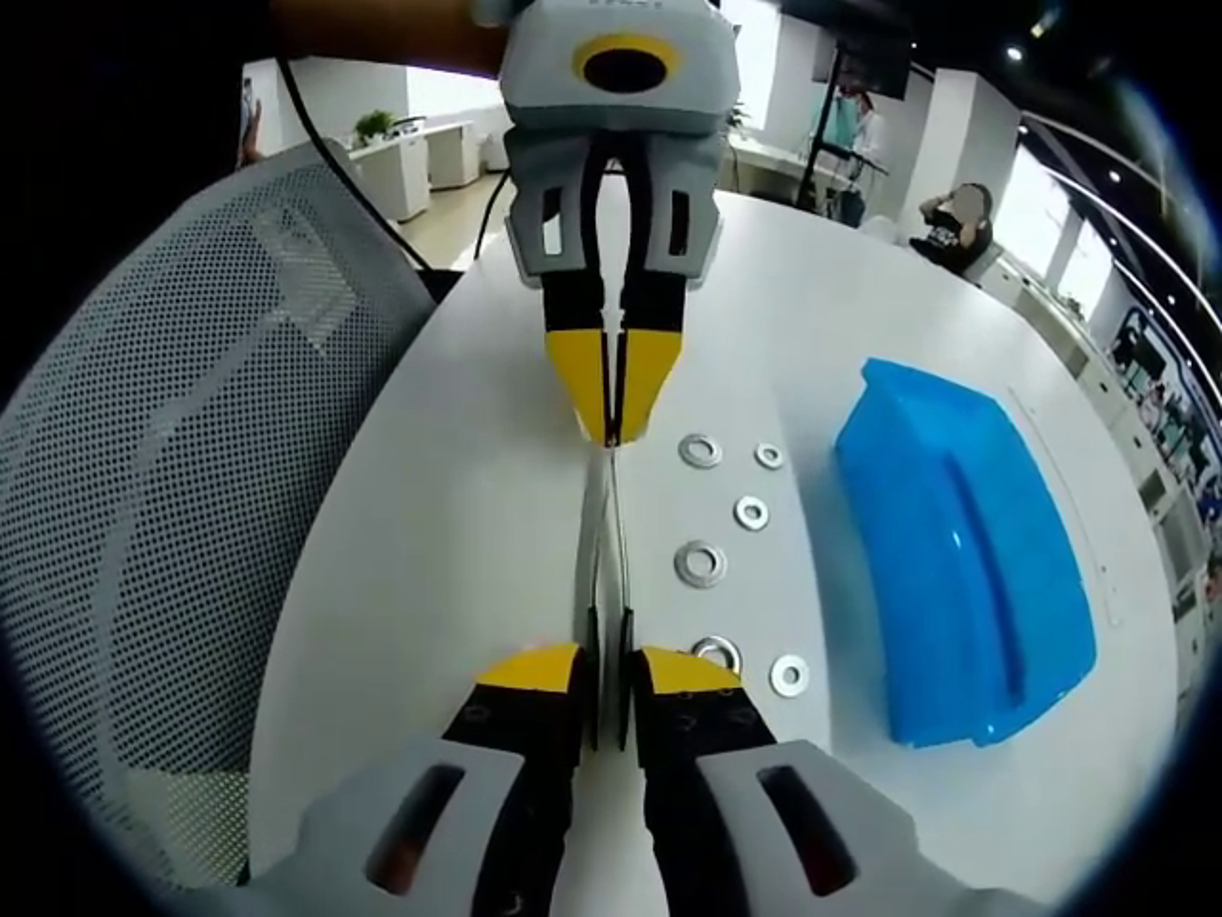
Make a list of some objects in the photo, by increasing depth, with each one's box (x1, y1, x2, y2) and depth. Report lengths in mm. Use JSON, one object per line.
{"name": "silver metal washer", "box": [769, 655, 810, 697], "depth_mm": 120}
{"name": "silver metal washer", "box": [691, 634, 743, 676], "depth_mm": 126}
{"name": "silver metal washer", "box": [674, 541, 727, 588], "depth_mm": 146}
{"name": "silver metal washer", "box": [733, 497, 769, 531], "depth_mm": 163}
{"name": "silver metal washer", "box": [678, 434, 724, 470], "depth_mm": 181}
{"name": "silver metal washer", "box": [754, 443, 785, 470], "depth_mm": 184}
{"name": "white desk", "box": [720, 134, 852, 195], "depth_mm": 1498}
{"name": "white desk", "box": [349, 136, 430, 222], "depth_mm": 2123}
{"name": "white desk", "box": [412, 120, 479, 189], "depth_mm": 2695}

